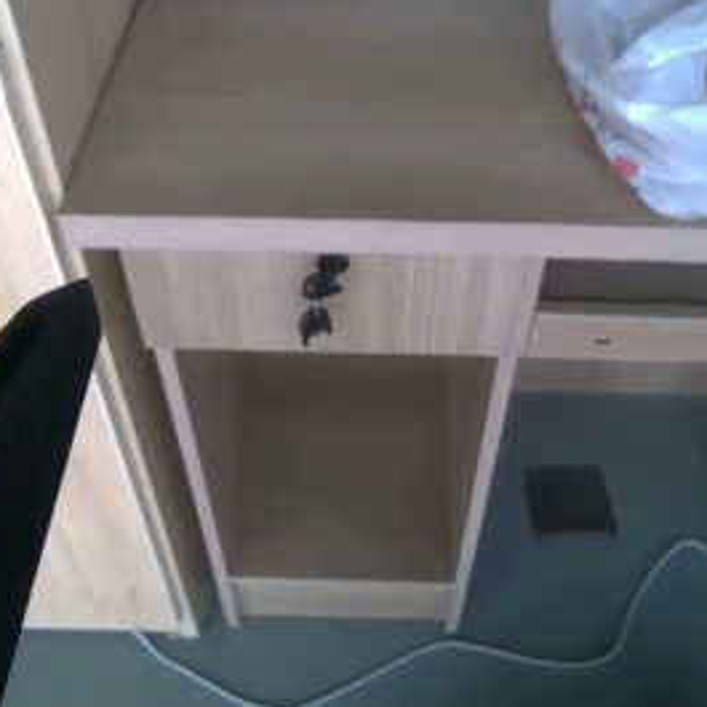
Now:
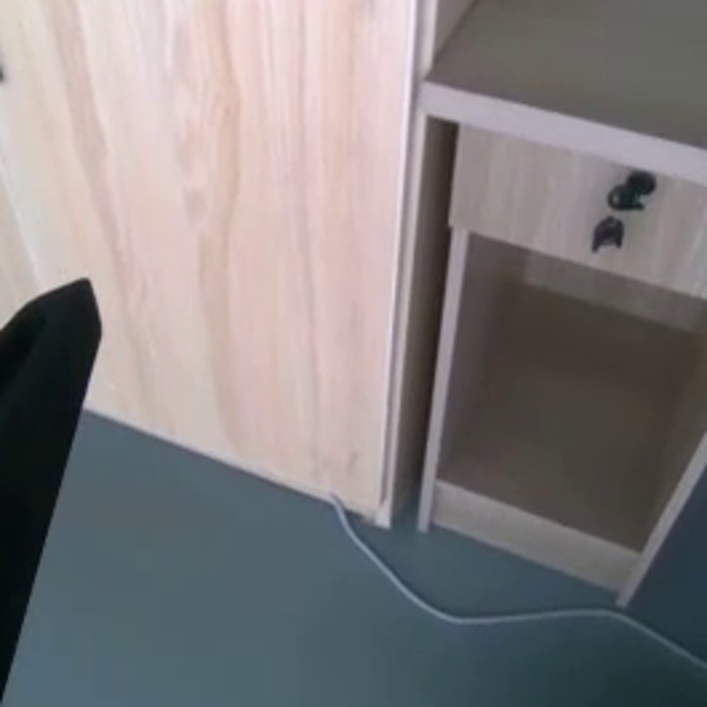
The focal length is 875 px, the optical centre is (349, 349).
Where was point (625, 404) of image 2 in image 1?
[398, 429]
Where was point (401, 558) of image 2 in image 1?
[220, 665]
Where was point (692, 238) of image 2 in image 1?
[402, 305]
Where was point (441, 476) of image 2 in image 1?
[234, 573]
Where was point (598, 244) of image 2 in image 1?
[308, 334]
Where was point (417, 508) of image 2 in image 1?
[220, 607]
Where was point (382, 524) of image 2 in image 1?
[190, 634]
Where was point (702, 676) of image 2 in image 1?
[543, 676]
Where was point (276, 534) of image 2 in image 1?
[76, 688]
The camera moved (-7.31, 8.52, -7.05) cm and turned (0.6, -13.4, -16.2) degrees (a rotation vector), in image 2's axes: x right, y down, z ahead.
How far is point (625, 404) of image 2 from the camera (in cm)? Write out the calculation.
Same point in image 1: (398, 429)
Lens distortion: small
Corrected for the turn = (398, 429) rotated by (-0.6, 13.4, 16.2) degrees = (580, 482)
Parallax in y = 482 - 404 = 78 px
Pixels from centre = 482 - 349 = 133 px
Depth = (focal length * move down - pixels from centre * move ahead) / parallax = (875 * 8.52 - 133 * (-7.05)) / 78 = (7455 - (-937.65)) / 78 = 8392.65 / 78 = 107.6 cm
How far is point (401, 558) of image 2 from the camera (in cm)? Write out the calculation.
Same point in image 1: (220, 665)
Lens distortion: small
Corrected for the turn = (220, 665) rotated by (-0.6, 13.4, 16.2) degrees = (340, 650)
Parallax in y = 650 - 558 = 92 px
Pixels from centre = 650 - 349 = 301 px
Depth = (focal length * move down - pixels from centre * move ahead) / parallax = (875 * 8.52 - 301 * (-7.05)) / 92 = (7455 - (-2122.05)) / 92 = 9577.05 / 92 = 104.1 cm
